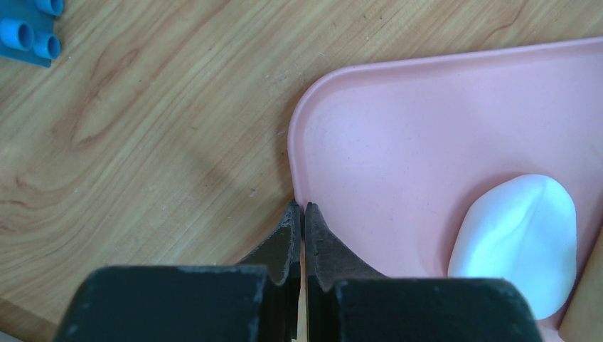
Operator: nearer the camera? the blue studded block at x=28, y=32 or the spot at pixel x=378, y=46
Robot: blue studded block at x=28, y=32
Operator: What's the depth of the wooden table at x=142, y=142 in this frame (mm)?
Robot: 135
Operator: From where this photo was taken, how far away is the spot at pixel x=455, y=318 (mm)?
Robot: 32
